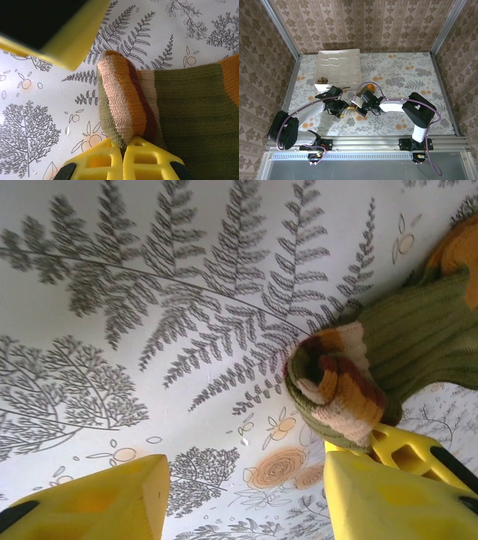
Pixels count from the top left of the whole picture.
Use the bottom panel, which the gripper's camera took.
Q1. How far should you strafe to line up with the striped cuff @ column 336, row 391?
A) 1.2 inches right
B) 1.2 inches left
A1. A)

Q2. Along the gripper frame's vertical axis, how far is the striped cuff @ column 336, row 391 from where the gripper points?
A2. 0.7 inches up

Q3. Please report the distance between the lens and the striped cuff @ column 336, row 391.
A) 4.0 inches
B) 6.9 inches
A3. A)

